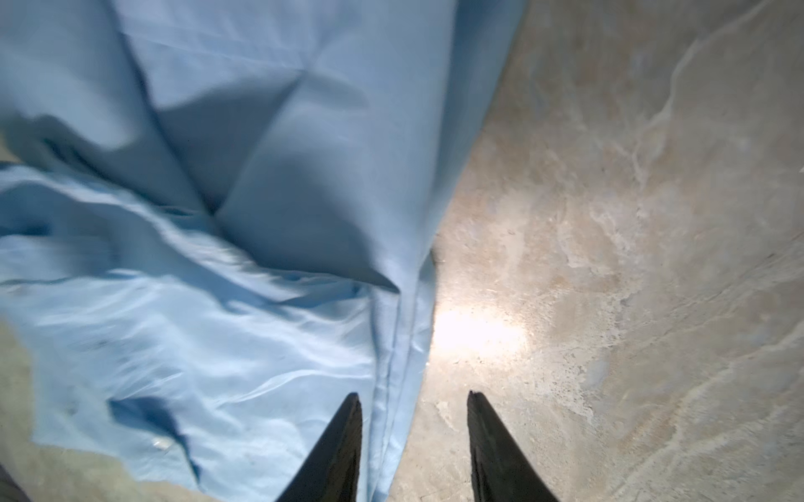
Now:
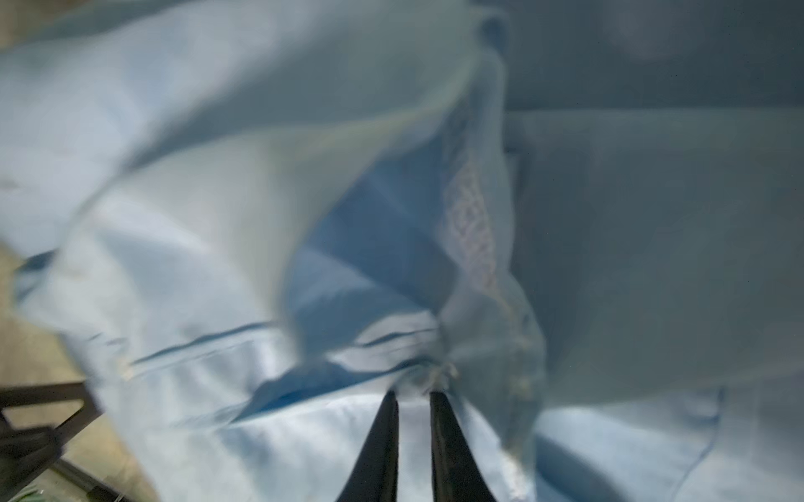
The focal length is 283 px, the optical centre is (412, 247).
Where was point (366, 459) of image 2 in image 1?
on the gripper
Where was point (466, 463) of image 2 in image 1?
on the gripper
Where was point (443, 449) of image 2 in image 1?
on the gripper
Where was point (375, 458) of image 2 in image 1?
on the gripper
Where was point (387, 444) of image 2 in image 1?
on the gripper
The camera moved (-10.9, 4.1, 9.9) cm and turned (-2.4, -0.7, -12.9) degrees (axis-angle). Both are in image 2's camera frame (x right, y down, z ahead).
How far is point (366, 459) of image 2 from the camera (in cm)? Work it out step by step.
Same point in image 1: it moves with the camera, so can't triangulate
Depth by eye ≈ 6.7 cm
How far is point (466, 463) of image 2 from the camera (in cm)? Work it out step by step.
Same point in image 1: it moves with the camera, so can't triangulate
Depth by eye ≈ 6.6 cm
